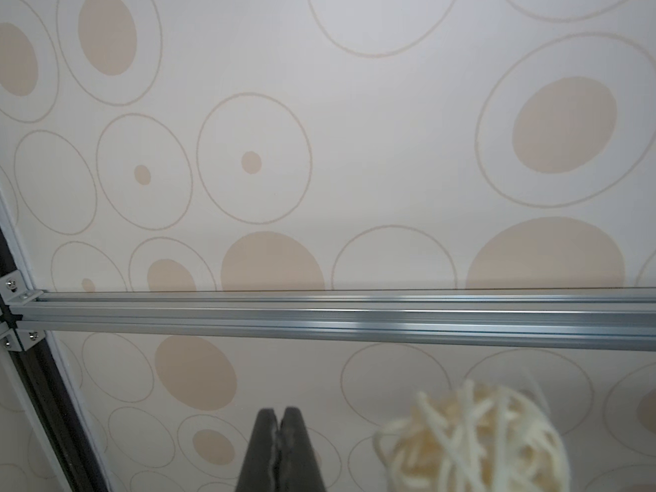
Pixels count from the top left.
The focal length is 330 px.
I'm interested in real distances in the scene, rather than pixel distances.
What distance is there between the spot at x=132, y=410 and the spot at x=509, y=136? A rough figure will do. About 503 millimetres
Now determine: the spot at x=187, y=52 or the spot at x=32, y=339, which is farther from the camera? The spot at x=32, y=339
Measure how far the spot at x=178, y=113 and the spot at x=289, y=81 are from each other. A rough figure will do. About 101 millimetres
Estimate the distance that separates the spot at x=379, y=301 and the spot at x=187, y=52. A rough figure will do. About 249 millimetres
